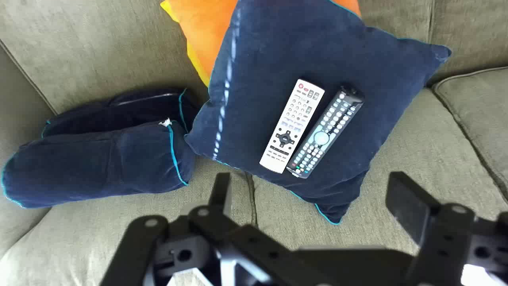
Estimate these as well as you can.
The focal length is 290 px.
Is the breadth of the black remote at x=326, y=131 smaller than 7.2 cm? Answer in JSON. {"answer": true}
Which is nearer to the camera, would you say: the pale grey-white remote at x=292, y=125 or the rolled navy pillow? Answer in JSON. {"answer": "pale grey-white remote"}
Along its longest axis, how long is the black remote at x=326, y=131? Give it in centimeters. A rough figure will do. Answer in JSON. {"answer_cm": 20}
